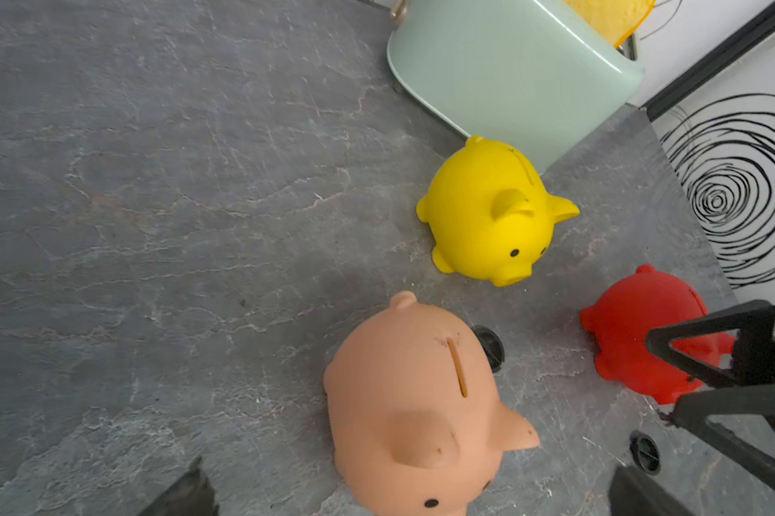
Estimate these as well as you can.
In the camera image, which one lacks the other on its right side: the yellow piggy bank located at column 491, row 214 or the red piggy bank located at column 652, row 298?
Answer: the red piggy bank
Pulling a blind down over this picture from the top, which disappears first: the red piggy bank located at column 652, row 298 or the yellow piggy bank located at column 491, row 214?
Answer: the yellow piggy bank
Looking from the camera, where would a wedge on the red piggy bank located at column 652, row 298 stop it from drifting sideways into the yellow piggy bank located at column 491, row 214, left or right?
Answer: left
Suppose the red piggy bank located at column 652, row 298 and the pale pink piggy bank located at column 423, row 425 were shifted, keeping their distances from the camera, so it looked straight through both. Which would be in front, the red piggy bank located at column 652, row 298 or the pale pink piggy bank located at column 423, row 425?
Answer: the pale pink piggy bank
